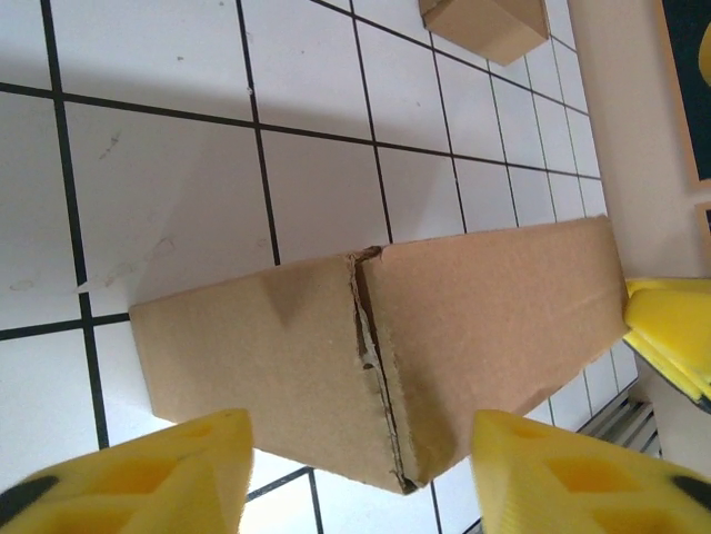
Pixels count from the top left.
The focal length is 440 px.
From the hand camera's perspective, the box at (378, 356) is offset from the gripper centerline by 1.6 centimeters up.
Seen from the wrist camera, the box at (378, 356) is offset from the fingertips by 0.4 centimeters to the right.
